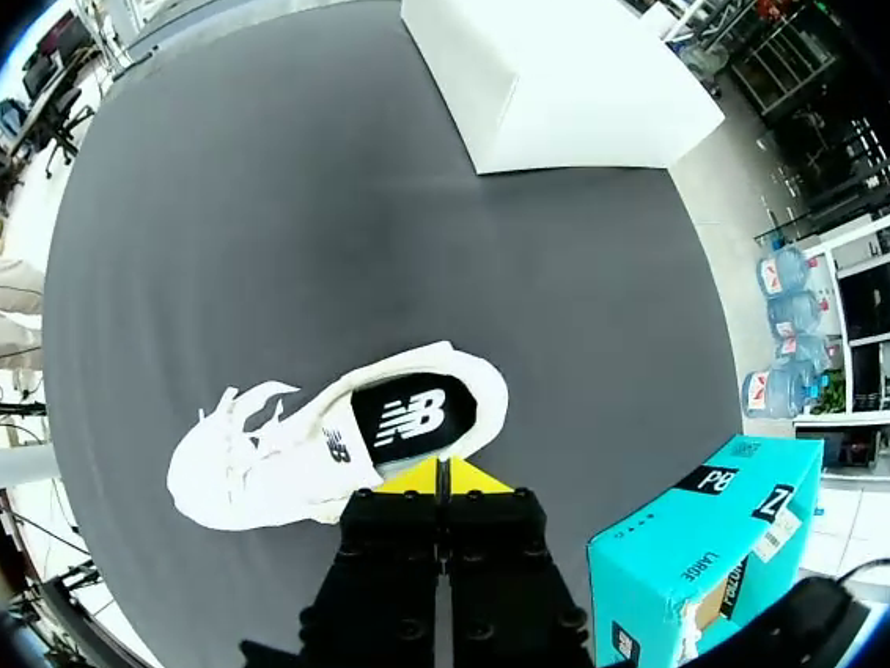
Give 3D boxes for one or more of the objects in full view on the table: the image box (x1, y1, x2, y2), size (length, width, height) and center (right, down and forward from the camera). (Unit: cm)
1. white sneaker: [167, 341, 508, 531], [26.7, 9.6, 10.0], [-10.1, 7.5, 20.5] cm

